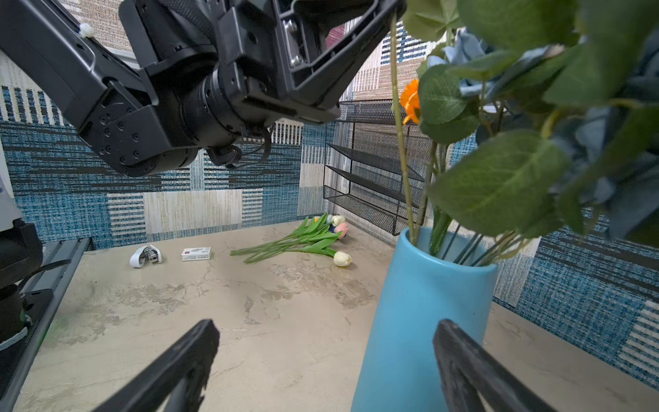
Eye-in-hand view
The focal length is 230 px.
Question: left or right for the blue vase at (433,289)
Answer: Right.

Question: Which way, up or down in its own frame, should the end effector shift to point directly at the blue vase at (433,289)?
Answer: Down.

